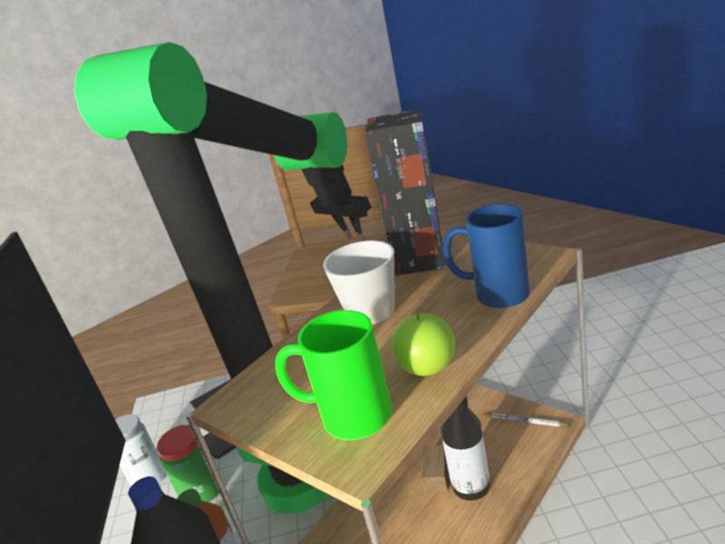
| the point at (396, 496) distance from viewpoint | 933 millimetres |
| the mug at (494, 255) observed depth | 730 millimetres |
| the jar at (186, 462) camera depth | 967 millimetres |
| the point at (452, 312) depth from viewpoint | 778 millimetres |
| the point at (495, 239) distance from lens | 719 millimetres |
| farther from camera (the point at (244, 466) vs the point at (549, 461)) | The point at (244, 466) |
| distance camera to the point at (503, 395) | 1074 millimetres |
| the point at (678, 395) z distance from camera | 1011 millimetres |
